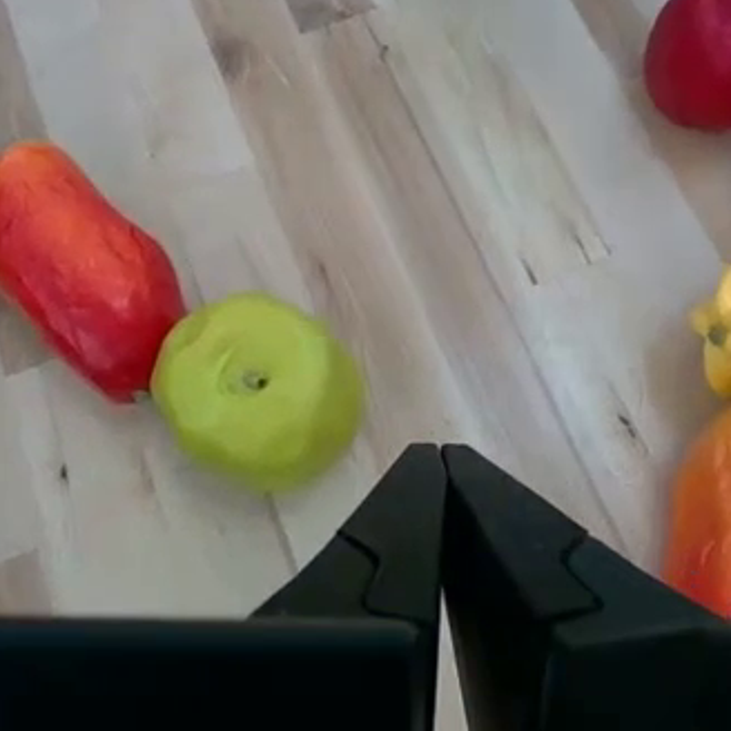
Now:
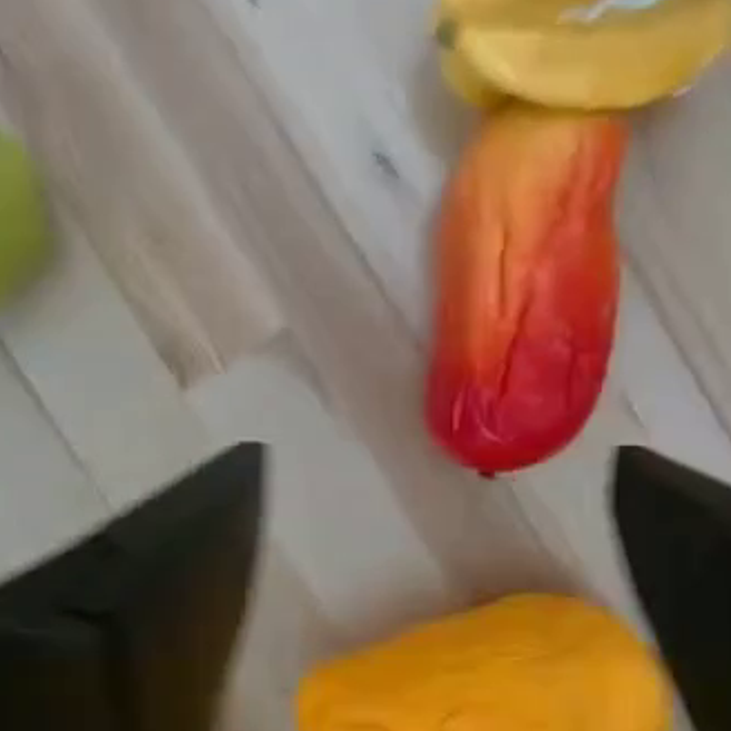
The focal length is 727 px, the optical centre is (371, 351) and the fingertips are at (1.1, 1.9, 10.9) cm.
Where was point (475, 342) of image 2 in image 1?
[728, 586]
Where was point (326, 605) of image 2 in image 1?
out of view
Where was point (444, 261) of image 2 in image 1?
[688, 513]
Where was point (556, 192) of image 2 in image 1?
out of view
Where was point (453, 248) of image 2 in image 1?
[704, 504]
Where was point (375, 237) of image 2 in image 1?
[612, 482]
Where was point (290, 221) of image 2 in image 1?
[541, 457]
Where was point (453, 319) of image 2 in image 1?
[703, 563]
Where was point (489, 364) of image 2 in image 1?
out of view
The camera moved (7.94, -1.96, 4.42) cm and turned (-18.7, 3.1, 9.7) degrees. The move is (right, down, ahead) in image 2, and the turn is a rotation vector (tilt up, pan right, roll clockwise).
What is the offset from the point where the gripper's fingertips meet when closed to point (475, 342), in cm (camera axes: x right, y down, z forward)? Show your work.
In image 1: (728, 586)
Lens distortion: small
With the camera's turn undone = (728, 586) rotated by (18.7, -3.1, -9.7) degrees = (681, 284)
Disparity in x = 681 - 475 = 206 px
Pixels from centre = 681 - 371 = 310 px
Depth = (focal length * move right - pixels from centre * move ahead) / disparity = (727 * 7.94 - 310 * 4.42) / 206 = (5772.38 - 1370.2) / 206 = 4402.18 / 206 = 21.4 cm
Right of the camera = (x - centre x) * depth / focal length = (475 - 371) * 21.4 / 727 = 3.1 cm
Down from the camera = (y - centre y) * depth / focal length = (342 - 351) * 21.4 / 727 = -0.3 cm
From the fingertips = (right, down, depth) - fingertips = (3.1, -0.3, 21.4) - (1.1, 1.9, 10.9) = (2.0, -2.2, 10.5) cm
Between the fingers? no
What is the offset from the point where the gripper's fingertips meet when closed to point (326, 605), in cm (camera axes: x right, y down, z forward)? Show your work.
In image 1: out of view, so can't triangulate
Depth by eye ≈ 25.7 cm
Right of the camera = (x - centre x) * depth / focal length = (326 - 371) * 25.7 / 727 = -1.6 cm
Down from the camera = (y - centre y) * depth / focal length = (605 - 351) * 25.7 / 727 = 9.0 cm
From the fingertips = (right, down, depth) - fingertips = (-1.6, 9.0, 25.7) - (1.1, 1.9, 10.9) = (-2.7, 7.1, 14.8) cm
Between the fingers? no
